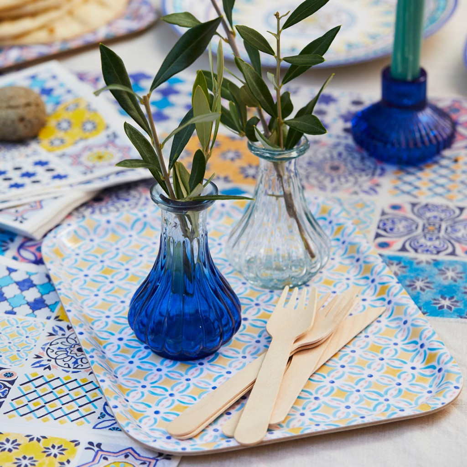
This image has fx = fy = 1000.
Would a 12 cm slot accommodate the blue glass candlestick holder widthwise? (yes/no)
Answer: Yes
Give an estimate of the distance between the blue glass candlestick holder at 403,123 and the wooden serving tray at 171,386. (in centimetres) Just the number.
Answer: 33.5
